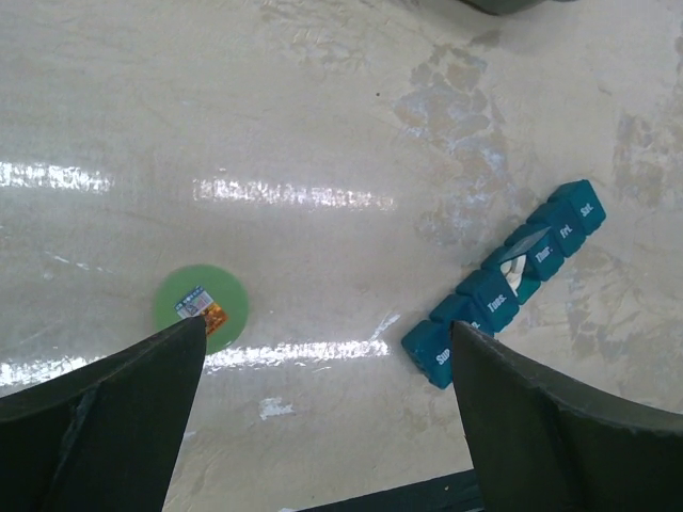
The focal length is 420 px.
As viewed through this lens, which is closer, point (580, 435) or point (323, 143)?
point (580, 435)

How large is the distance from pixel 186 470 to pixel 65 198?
0.537ft

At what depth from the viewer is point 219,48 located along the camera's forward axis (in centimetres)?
23.8

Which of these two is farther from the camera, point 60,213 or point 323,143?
point 323,143

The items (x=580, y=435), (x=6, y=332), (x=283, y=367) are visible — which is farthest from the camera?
(x=283, y=367)

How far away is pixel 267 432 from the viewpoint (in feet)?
0.839

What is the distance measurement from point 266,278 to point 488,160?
0.190m

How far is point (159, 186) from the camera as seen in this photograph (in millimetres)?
228

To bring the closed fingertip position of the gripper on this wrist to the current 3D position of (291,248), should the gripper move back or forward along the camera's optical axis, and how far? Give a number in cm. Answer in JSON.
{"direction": "forward", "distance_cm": 11.0}

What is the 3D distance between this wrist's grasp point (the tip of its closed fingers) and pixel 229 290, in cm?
9.8

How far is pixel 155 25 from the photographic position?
22.5 centimetres

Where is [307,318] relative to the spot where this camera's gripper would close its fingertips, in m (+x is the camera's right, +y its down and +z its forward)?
(-0.017, 0.013, 0.115)

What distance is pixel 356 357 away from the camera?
10.94 inches

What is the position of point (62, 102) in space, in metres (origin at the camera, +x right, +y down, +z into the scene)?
(-0.146, -0.080, 0.209)

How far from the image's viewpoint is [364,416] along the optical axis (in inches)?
11.07

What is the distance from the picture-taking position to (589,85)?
1.169 ft

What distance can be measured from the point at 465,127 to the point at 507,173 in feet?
0.167

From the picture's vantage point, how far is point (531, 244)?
289mm

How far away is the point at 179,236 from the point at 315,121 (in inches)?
4.27

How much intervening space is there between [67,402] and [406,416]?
0.252 metres

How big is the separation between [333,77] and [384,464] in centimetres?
26.3

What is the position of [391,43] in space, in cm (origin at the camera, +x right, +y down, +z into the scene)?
(2.9, -14.7, 28.1)

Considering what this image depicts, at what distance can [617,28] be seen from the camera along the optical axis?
0.368m

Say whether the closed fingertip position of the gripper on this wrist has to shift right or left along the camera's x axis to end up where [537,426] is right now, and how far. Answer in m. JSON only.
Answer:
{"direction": "right", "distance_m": 0.045}

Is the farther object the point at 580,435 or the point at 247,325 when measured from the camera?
the point at 247,325

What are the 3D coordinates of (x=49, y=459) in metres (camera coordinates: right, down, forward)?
(-0.051, 0.034, 0.070)

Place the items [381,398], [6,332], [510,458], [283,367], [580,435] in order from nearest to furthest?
[580,435] < [510,458] < [6,332] < [283,367] < [381,398]
